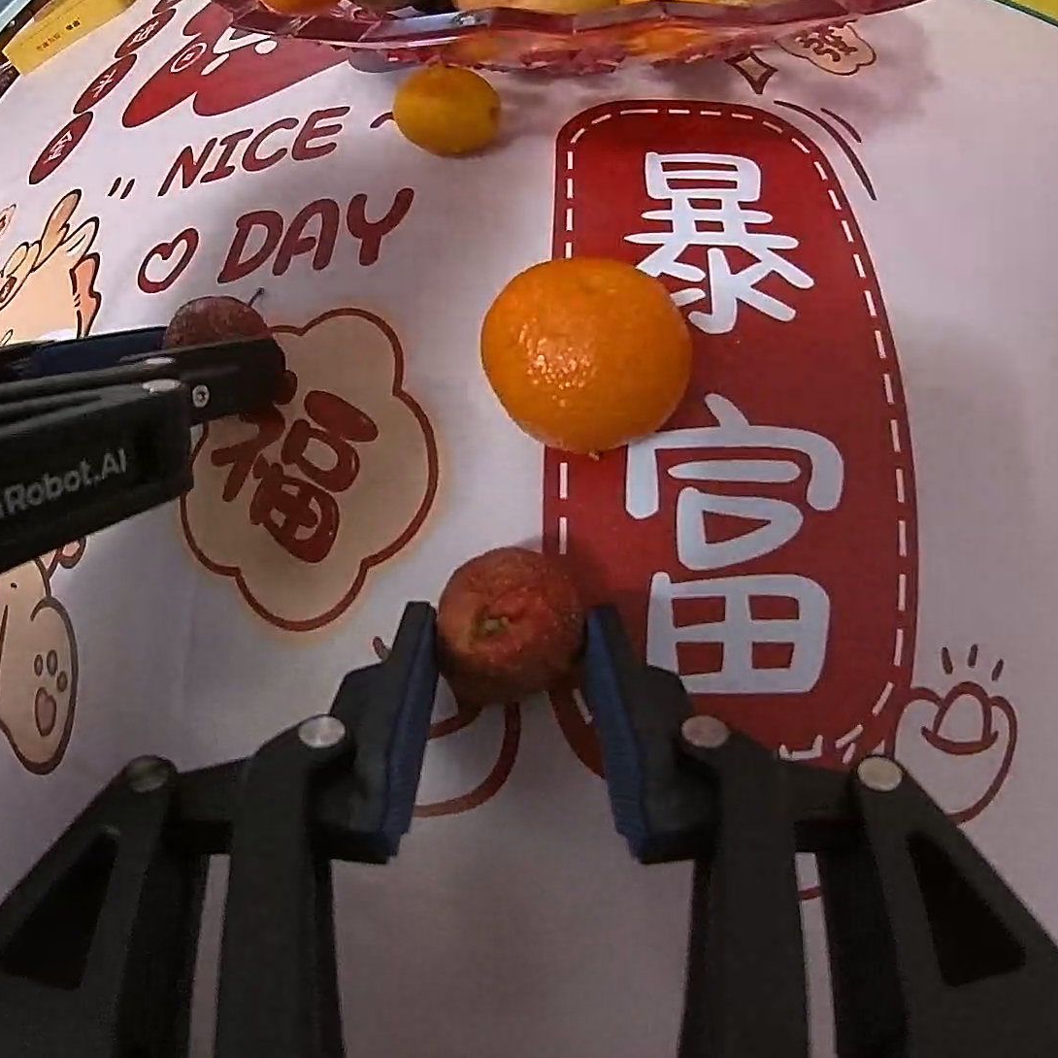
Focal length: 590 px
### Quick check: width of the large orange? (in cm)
4.2

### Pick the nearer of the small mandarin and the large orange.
large orange

